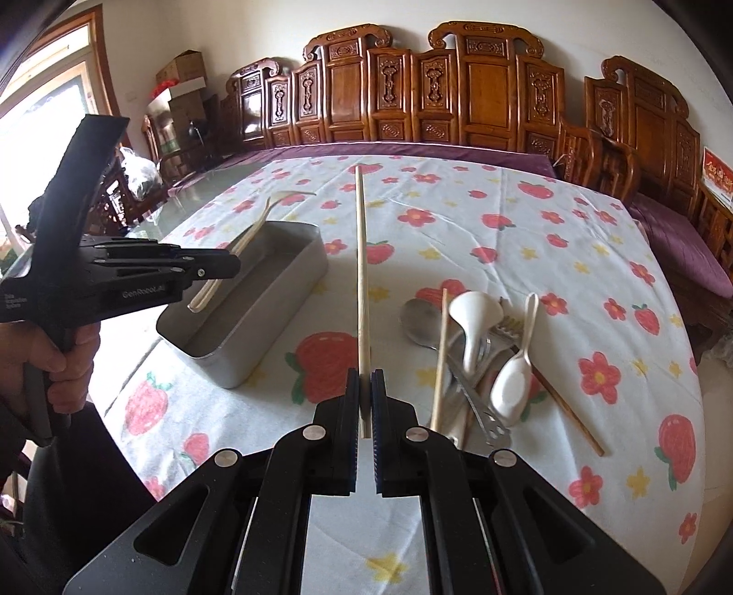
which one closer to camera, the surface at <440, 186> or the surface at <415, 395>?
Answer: It's the surface at <415, 395>.
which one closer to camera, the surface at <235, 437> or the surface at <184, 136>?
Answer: It's the surface at <235, 437>.
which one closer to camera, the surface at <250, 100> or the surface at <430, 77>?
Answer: It's the surface at <430, 77>.
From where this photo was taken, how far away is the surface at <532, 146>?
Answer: I'd say 90.9 cm.
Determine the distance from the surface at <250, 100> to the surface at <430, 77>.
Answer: Roughly 117.2 cm in a straight line.
